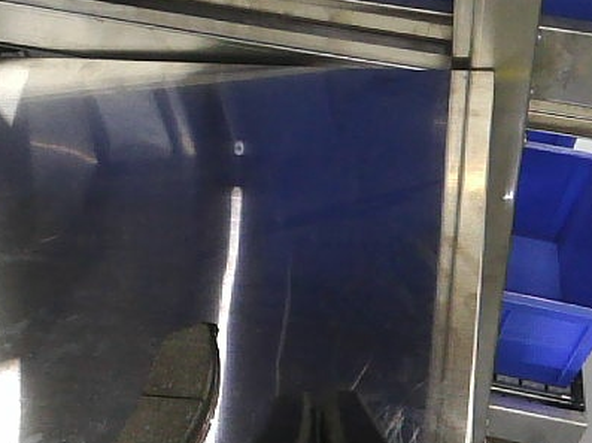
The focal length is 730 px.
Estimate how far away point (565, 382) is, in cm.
106.3
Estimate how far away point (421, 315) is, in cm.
41.2
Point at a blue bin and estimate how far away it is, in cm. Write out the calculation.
Pixel: (552, 220)
Endpoints: (556, 383), (585, 154)
Span in pixels = √((585 - 556)² + (383 - 154)²) = 231 px
Actual span ≈ 36.7 cm
Depth = focal length · actual span / span in pixels = 730 · 36.7 / 231 = 116.0 cm
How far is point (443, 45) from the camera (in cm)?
63.0
